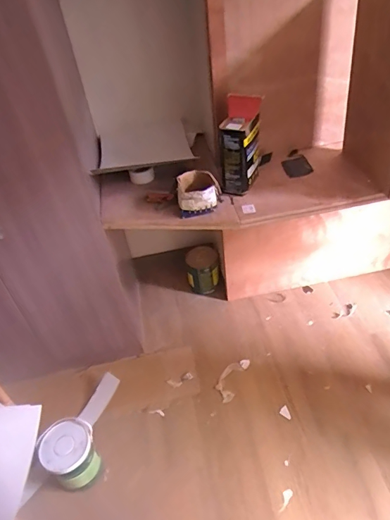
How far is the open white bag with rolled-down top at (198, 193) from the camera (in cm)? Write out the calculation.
Edges: (194, 170), (194, 216)
True span: about 15.6 cm
Span in the image = 216 - 170 = 46 px
Focal length: about 400 px
Distance = focal length * true span / span in the image = 400 * 15.6 / 46 = 135.7 cm
